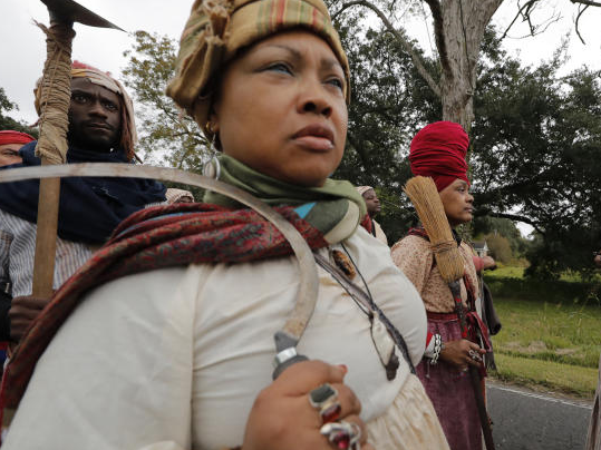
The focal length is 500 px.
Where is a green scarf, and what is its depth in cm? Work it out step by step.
Location: (304, 199)
Opposite edges: (220, 177), (364, 215)
Size in the image = √((364 - 220)² + (215 - 177)²) = 149 px
True size ≈ 22.5 cm
Depth = focal length × true size / size in the image = 500 × 22.5 / 149 = 75.5 cm
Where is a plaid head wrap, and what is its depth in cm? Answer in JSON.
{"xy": [240, 29], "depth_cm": 73.7}
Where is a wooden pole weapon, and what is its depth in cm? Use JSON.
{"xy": [54, 124], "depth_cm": 91.2}
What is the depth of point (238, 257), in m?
0.638
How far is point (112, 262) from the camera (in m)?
0.605
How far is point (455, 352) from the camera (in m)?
1.532
